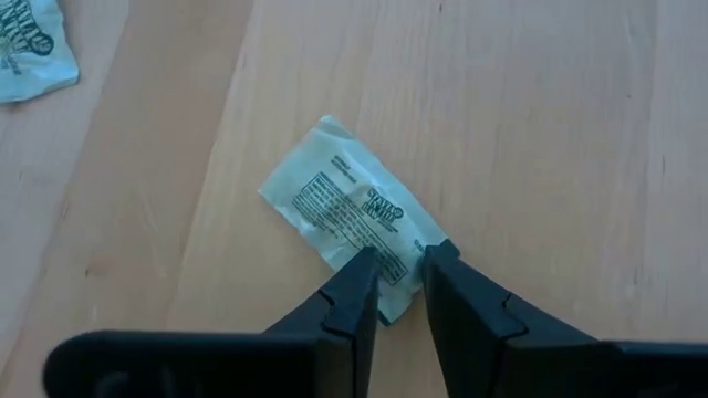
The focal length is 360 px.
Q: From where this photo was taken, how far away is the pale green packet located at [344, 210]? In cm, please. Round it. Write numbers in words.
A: Ten centimetres
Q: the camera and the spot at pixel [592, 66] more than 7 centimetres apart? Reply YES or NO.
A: YES
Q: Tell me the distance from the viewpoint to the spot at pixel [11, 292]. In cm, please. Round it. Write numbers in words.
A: Eleven centimetres
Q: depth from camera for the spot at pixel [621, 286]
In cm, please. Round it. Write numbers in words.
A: Ten centimetres
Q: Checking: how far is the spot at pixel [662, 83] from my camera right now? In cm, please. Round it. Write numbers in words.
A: Eleven centimetres
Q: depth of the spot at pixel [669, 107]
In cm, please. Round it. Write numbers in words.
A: Ten centimetres
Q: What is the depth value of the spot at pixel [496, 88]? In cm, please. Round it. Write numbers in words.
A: Eleven centimetres
